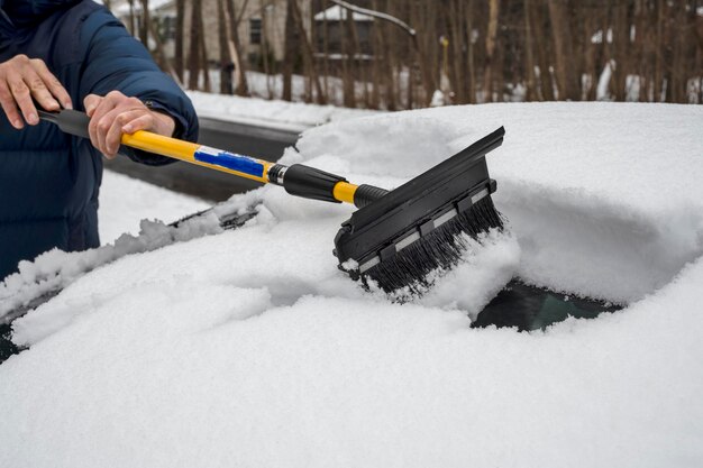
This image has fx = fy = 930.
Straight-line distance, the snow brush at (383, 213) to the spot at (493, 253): twenty centimetres.
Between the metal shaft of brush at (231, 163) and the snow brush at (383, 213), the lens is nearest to the snow brush.
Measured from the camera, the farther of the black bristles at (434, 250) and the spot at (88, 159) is the spot at (88, 159).
